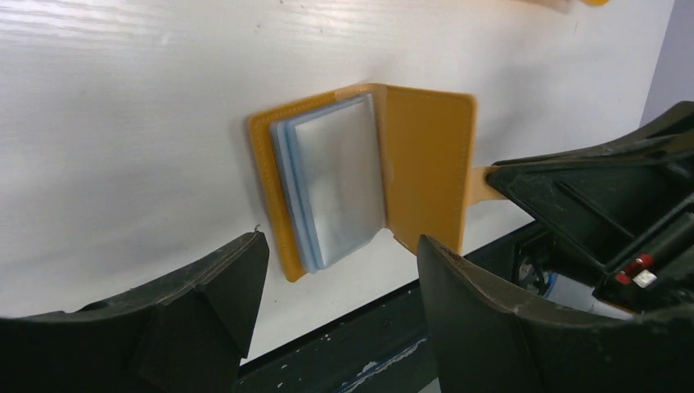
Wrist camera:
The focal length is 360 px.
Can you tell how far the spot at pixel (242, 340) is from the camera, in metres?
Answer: around 0.119 metres
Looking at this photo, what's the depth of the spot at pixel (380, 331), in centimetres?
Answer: around 30.1 centimetres
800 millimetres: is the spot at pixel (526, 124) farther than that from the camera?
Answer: no
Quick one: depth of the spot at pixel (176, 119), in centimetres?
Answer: around 15.9 centimetres
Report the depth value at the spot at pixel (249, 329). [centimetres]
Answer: around 12.6 centimetres
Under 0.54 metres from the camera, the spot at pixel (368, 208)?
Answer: yes
